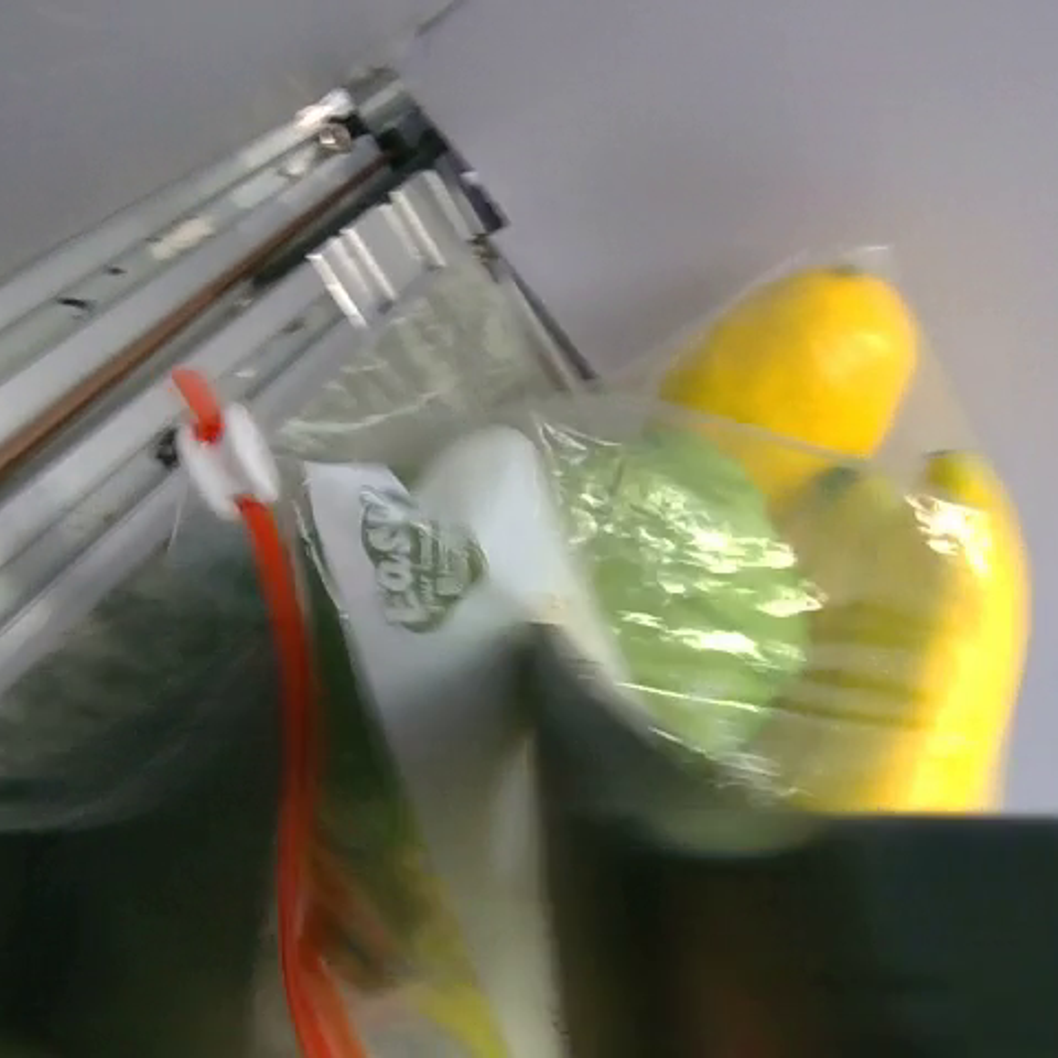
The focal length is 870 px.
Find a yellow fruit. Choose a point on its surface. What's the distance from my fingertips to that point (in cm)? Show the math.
Where the fingertips would meet: at (416, 637), depth ≈ 14.9 cm
Yellow fruit: at (810, 362), depth ≈ 23.4 cm
Ahead = object depth - fingertip depth = 23.4 - 14.9 = 8.5 cm
Right of the fingertips ≈ 10.3 cm
Down from the fingertips ≈ -6.4 cm
Total distance = sqrt(ahead^2 + right^2 + down^2) = sqrt(8.5^2 + 10.3^2 + (-6.4)^2) = 14.8 cm
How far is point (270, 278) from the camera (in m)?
0.236
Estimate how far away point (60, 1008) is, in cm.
6.8
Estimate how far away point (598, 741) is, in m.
0.098
